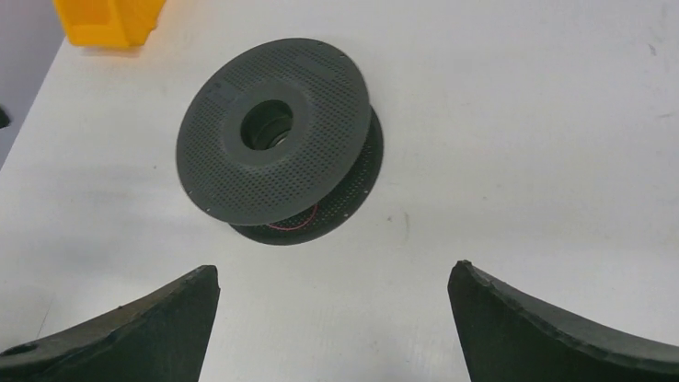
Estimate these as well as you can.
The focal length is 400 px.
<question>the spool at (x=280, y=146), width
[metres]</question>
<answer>0.193 m</answer>
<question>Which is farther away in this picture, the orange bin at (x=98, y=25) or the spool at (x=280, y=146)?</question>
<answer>the orange bin</answer>
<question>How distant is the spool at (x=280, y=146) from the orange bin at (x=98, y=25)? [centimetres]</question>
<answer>39.7 cm</answer>
